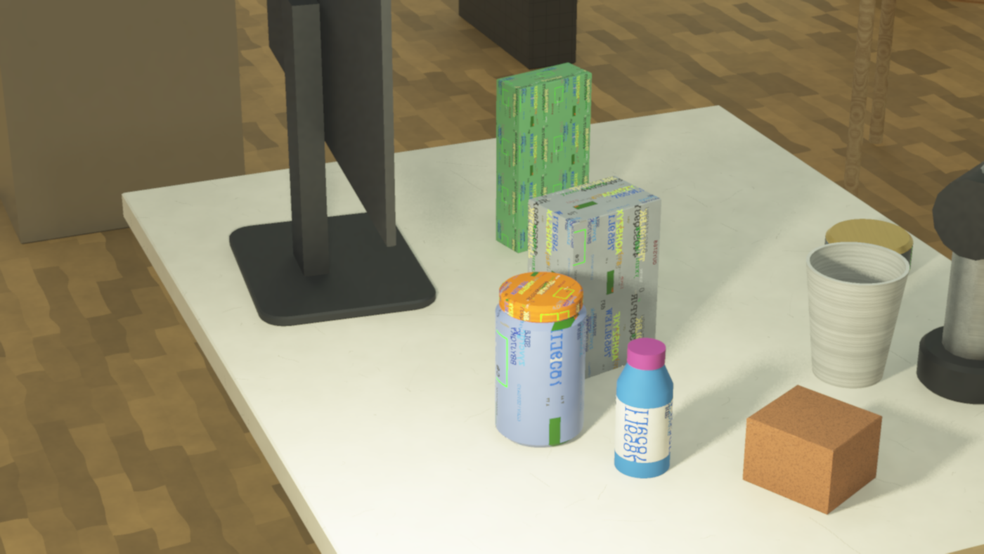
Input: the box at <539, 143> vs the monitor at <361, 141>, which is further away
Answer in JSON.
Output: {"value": "box"}
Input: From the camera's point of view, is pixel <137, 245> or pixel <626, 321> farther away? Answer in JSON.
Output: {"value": "pixel <137, 245>"}
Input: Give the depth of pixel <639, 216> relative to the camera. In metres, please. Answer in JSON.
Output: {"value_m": 1.62}
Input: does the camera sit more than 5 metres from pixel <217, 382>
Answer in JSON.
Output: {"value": false}
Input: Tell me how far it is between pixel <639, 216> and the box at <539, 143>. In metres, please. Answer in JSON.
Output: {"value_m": 0.26}
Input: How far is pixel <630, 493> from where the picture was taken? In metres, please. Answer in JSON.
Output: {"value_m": 1.48}
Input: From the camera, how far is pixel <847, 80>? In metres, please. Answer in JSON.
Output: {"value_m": 4.24}
